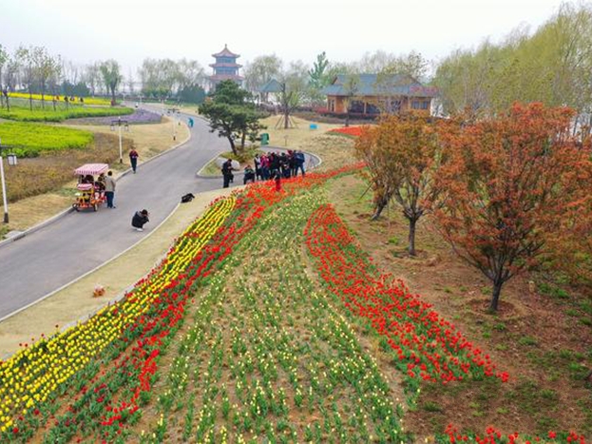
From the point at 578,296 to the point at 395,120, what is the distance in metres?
7.65

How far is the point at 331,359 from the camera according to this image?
968cm

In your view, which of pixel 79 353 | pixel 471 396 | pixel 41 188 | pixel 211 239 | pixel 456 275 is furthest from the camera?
pixel 41 188

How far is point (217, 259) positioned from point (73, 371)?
232 inches

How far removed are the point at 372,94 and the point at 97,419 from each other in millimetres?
58409

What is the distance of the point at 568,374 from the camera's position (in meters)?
9.25

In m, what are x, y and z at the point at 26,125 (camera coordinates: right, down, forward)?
(-23.49, -8.43, 42.23)

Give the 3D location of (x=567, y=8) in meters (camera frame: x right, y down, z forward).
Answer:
(17.11, -13.46, 30.73)

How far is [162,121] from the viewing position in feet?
199

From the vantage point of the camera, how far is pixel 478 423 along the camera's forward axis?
7929mm

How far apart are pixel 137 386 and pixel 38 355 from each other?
121 inches

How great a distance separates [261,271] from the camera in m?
14.0

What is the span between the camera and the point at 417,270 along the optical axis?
47.1 feet

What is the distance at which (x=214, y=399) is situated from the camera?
342 inches

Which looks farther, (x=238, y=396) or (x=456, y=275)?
(x=456, y=275)

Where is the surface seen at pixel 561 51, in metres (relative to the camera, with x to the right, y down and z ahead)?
(16.51, -10.59, 30.40)

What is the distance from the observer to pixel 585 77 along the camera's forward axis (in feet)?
92.4

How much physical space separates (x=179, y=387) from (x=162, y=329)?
2.36 meters

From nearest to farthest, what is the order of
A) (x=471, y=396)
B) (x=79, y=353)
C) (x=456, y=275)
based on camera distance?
(x=471, y=396) → (x=79, y=353) → (x=456, y=275)

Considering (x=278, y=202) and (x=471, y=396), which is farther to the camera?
(x=278, y=202)

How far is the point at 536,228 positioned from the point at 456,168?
2229 millimetres

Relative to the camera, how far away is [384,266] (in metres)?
14.5

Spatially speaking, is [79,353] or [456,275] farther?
[456,275]
